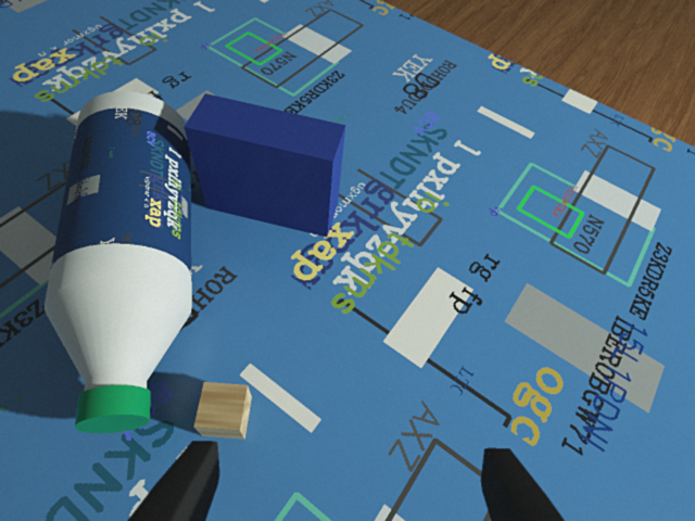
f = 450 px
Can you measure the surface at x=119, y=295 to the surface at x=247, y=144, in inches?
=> 4.1
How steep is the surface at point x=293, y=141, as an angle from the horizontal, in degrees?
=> 0
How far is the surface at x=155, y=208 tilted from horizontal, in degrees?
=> 40
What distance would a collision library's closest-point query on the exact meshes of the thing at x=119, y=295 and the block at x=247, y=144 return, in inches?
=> 0.2
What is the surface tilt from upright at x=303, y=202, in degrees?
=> 0
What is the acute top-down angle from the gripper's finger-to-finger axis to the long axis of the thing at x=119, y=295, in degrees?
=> 78
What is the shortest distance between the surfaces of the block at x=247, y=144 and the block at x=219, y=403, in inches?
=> 4.5
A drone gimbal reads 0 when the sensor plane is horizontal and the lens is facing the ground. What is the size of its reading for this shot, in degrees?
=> 33
